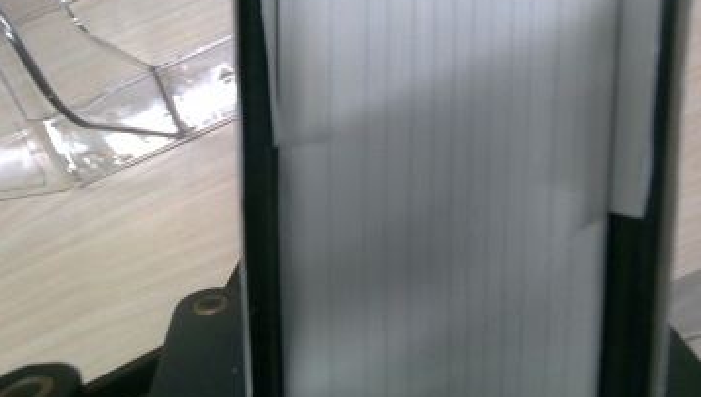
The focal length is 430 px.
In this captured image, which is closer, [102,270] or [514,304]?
[514,304]

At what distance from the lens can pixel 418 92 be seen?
0.054 metres

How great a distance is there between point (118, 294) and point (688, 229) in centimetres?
39.0

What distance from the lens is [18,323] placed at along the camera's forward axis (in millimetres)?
268

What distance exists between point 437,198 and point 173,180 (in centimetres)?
24.6

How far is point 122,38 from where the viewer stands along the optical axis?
0.839ft

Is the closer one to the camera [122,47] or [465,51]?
[465,51]

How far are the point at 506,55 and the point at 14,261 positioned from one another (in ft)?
1.041

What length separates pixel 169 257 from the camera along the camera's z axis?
27.3cm

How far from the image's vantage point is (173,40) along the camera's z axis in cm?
25.8

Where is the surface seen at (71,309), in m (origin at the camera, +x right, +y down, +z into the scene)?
(-0.180, 0.072, 0.270)

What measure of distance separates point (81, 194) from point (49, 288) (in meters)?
0.065

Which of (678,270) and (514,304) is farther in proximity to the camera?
(678,270)

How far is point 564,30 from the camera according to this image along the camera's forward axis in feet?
0.178

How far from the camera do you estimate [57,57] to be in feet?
0.833

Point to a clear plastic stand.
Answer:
[81, 96]

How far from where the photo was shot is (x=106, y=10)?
0.253 m

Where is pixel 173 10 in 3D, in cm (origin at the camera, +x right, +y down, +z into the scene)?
(-10.7, -11.3, 25.6)
